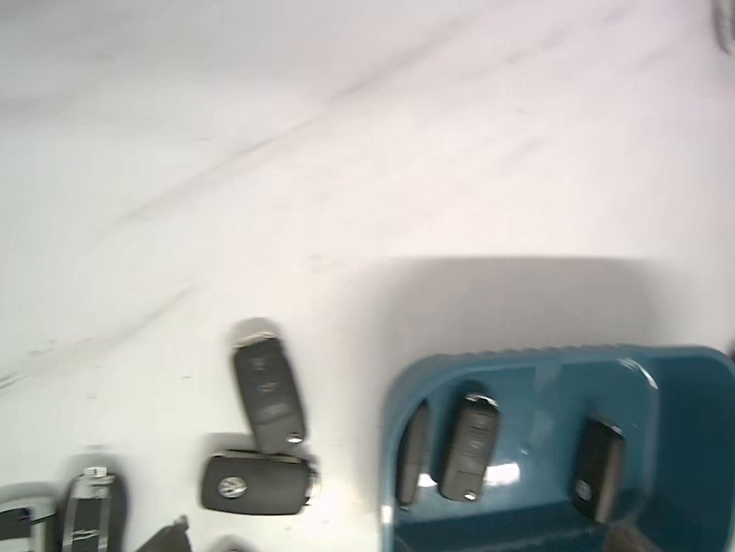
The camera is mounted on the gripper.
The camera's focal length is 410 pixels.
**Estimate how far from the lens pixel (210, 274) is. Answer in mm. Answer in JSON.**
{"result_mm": 244}

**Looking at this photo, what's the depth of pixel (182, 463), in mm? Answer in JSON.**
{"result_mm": 247}

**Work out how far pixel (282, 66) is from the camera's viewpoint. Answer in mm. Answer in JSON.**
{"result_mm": 245}

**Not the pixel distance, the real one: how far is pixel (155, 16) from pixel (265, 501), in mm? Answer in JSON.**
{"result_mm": 260}

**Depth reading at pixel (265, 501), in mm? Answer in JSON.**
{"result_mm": 242}

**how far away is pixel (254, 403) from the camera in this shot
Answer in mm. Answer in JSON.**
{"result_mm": 237}

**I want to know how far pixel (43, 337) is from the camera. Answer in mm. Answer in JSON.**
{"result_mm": 229}

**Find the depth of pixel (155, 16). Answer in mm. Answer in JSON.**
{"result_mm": 232}

